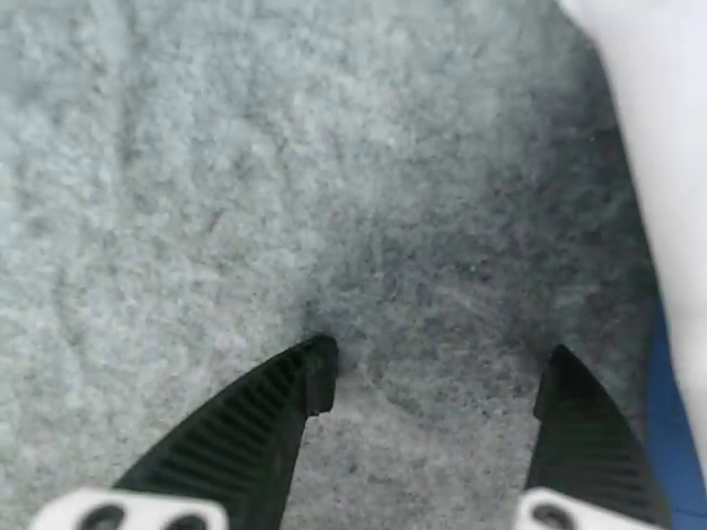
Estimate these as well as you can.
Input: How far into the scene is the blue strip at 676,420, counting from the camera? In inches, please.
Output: 4.4
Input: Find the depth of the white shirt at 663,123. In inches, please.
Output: 2.5
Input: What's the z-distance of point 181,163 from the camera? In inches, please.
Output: 3.9
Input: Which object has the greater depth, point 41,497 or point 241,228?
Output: point 41,497
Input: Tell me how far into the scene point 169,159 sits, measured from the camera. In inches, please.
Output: 3.9
